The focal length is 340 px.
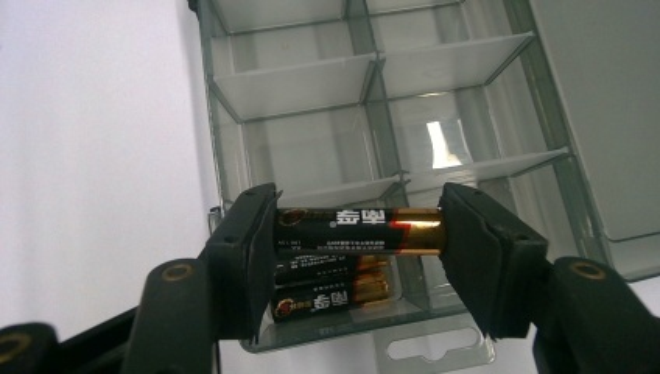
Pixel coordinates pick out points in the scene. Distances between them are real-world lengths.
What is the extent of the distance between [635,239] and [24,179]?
0.293m

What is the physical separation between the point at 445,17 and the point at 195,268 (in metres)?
0.179

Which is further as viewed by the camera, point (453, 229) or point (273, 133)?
point (273, 133)

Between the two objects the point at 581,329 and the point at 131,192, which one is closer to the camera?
the point at 581,329

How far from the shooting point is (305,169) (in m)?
0.162

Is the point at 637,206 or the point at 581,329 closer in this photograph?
the point at 581,329

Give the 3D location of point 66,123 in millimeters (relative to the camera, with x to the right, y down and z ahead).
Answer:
(-129, -31, 165)

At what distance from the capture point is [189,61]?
0.567ft

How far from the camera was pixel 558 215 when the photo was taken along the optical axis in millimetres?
159

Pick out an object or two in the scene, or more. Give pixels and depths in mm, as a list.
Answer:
- organiser box (312, 100): 156 mm

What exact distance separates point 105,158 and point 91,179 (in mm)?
12

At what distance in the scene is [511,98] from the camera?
170 millimetres

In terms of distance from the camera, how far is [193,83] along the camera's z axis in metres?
0.171

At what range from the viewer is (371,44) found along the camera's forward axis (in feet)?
0.440

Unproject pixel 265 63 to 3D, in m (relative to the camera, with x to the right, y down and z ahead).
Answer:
(-0.033, -0.063, 0.172)

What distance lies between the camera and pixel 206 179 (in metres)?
0.162

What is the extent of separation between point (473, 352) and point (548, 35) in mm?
167

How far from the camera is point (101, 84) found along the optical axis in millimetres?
169
